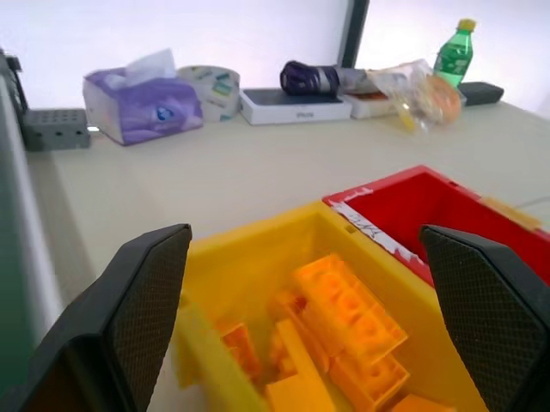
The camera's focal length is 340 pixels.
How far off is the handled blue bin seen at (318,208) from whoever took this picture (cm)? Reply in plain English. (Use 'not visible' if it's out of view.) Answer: not visible
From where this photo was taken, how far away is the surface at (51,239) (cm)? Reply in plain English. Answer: Roughly 28.2 centimetres from the viewpoint.
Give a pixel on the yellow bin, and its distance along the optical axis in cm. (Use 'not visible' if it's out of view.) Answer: (258,249), 20.3 centimetres
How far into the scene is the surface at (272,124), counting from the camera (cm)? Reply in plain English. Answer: Close to 53.3 centimetres.
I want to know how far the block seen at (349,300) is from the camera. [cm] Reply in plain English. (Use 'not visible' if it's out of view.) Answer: 20.0 centimetres.
